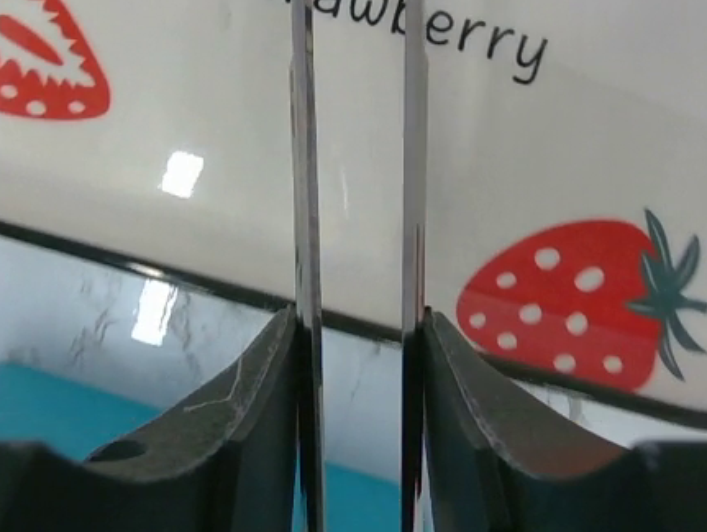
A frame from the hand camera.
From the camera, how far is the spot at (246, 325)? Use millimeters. About 233 millimeters.
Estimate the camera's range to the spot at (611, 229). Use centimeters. Roughly 21.6 centimeters from the viewpoint.
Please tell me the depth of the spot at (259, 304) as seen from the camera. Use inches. Somewhere near 8.3 inches.
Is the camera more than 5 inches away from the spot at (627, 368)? Yes.
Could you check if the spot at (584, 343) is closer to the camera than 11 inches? Yes.
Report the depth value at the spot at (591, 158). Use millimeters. Roughly 212 millimeters.
